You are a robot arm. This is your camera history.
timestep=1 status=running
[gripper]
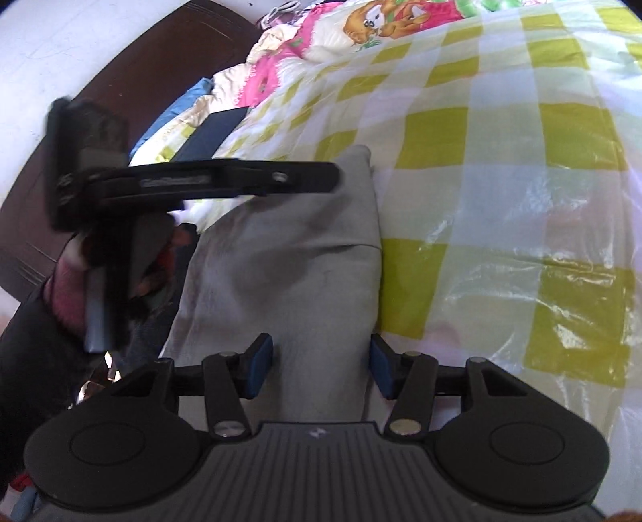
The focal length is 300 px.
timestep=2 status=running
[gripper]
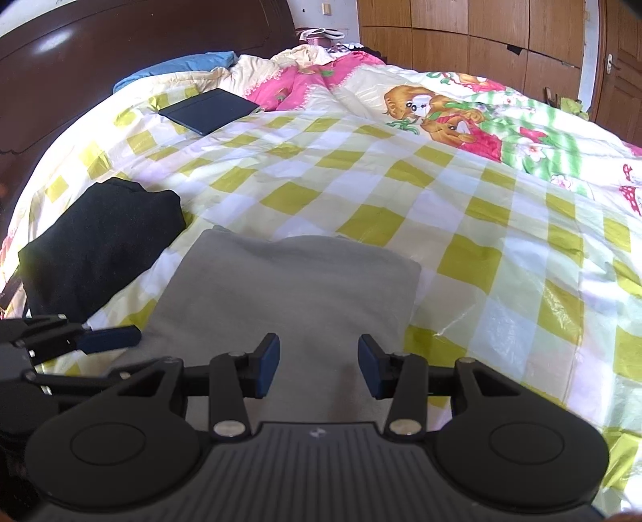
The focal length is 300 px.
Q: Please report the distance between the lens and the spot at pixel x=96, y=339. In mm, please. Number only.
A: 174
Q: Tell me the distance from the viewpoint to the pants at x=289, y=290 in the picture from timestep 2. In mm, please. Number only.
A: 247
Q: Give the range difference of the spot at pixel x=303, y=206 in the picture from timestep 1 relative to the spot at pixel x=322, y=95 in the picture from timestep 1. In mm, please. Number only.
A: -178
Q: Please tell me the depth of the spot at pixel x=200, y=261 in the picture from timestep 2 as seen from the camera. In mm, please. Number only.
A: 265
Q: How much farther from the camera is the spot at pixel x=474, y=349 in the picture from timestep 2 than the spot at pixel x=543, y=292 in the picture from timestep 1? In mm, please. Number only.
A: 95
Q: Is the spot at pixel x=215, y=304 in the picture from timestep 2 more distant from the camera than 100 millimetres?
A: Yes
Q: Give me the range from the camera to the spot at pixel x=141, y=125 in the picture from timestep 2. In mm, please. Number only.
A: 531
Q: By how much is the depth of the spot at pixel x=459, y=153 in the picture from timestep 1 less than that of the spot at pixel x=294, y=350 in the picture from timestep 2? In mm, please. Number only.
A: 38
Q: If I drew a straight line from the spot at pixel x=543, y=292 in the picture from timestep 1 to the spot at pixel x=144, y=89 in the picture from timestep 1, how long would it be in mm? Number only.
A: 1276
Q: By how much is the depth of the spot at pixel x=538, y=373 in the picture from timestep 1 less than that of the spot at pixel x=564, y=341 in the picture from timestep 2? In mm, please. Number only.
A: 97
